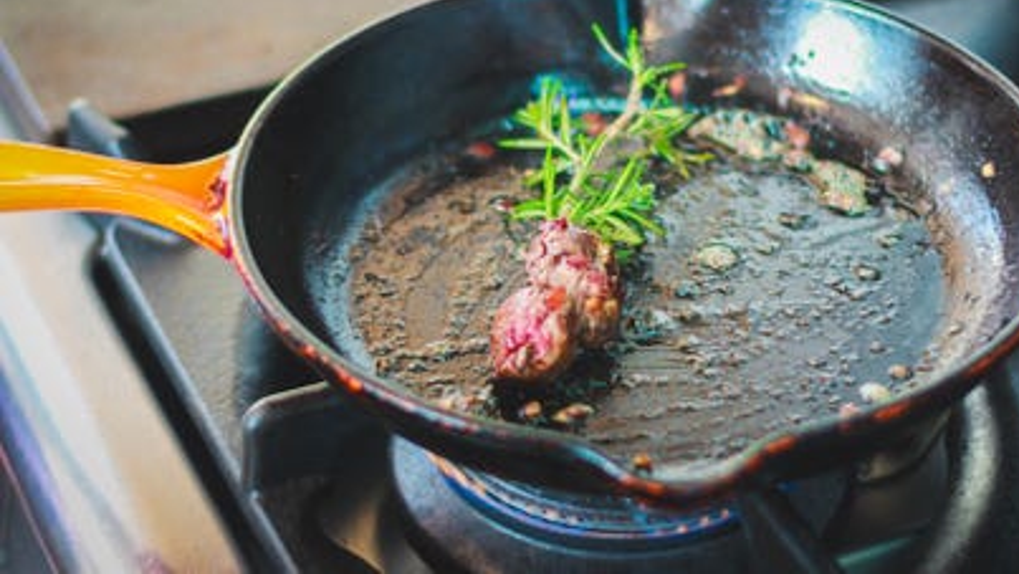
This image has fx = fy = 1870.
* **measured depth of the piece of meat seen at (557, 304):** 0.590 metres.
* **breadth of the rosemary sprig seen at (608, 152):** 0.063 metres.
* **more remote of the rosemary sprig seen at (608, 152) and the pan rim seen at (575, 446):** The rosemary sprig.
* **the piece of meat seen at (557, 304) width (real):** 0.033 metres.
